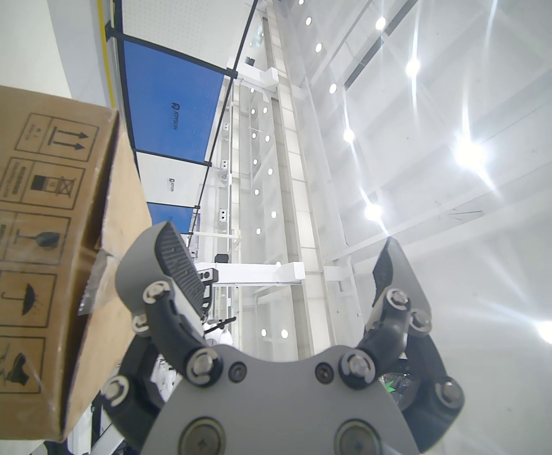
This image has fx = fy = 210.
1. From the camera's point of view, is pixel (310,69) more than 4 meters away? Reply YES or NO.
YES
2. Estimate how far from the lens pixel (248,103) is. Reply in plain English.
Along the camera's viewing axis, pixel (248,103) is 8.67 meters out.
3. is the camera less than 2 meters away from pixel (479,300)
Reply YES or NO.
NO
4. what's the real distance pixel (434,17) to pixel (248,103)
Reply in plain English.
Pixel (248,103) lies at a distance from pixel (434,17) of about 6.99 meters.
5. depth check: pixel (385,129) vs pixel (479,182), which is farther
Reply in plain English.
Between pixel (385,129) and pixel (479,182), the greater distance from the camera belongs to pixel (385,129).
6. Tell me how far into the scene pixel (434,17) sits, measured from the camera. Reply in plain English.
The camera is separated from pixel (434,17) by 3.24 meters.
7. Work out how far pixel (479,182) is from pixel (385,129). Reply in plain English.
Going straight from pixel (479,182) to pixel (385,129) covers 2.07 meters.
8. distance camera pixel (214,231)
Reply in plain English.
Pixel (214,231) is at a depth of 6.92 meters.
